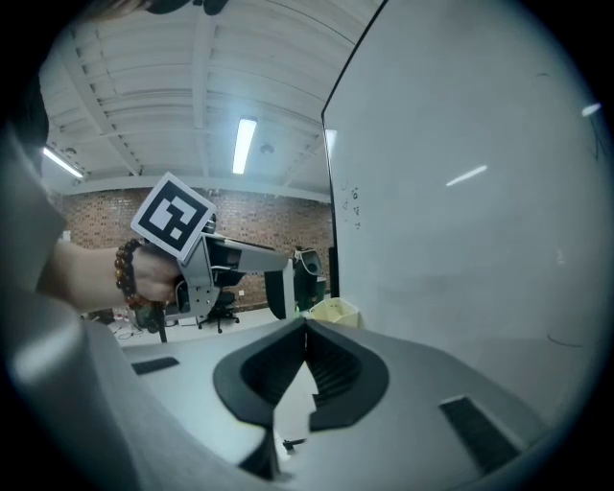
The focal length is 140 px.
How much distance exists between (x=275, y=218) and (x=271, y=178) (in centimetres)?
93.9

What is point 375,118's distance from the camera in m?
0.235

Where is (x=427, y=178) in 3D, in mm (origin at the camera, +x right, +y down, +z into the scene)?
(172, -93, 162)

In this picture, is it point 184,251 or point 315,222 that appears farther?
point 315,222

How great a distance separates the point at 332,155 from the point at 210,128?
2.203 meters

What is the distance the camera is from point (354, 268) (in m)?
0.367

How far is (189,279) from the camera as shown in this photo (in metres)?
0.122

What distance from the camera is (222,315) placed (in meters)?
2.186

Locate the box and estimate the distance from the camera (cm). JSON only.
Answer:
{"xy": [334, 311], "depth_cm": 38.4}

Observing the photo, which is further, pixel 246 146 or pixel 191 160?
pixel 191 160

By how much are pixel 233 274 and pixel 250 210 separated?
118.29 inches

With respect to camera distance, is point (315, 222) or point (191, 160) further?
point (315, 222)

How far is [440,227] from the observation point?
0.499 ft

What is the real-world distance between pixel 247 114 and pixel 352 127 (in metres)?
2.024

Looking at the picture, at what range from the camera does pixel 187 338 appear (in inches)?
61.03

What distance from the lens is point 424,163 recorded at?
162 millimetres

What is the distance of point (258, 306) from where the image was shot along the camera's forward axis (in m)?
2.798

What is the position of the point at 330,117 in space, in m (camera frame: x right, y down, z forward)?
(0.087, -0.470, 0.434)
